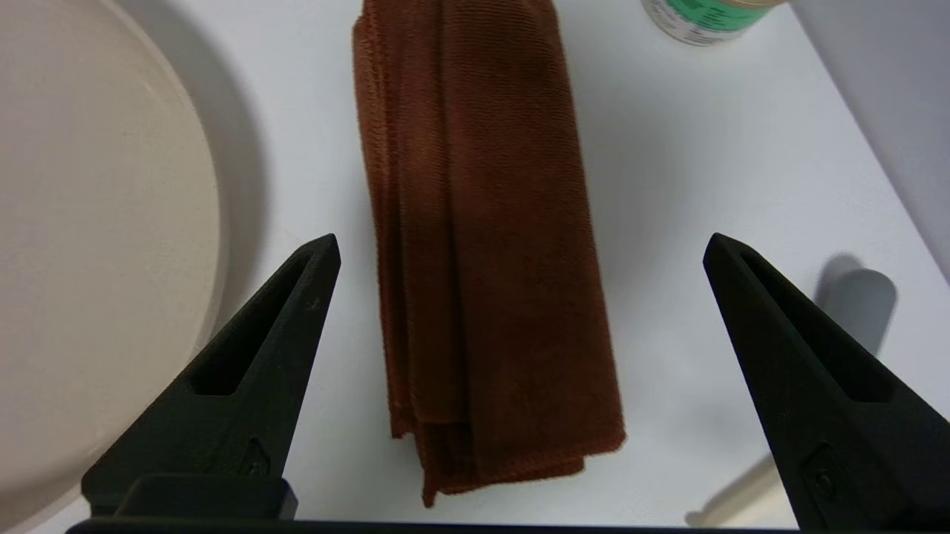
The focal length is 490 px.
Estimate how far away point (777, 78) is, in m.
0.254
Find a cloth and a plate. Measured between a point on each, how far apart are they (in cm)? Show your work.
Cloth: at (482, 245), depth ≈ 17.1 cm
Plate: at (90, 245), depth ≈ 18.4 cm
Offset in the image plane ≈ 15.1 cm
Depth offset = 18.4 − 17.1 = 1.3 cm
Distance = √(offset in the image plane² + depth offset²) = √(15.1² + 1.3²) = 15.2 cm
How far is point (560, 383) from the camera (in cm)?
16.7
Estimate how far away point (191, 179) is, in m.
0.191
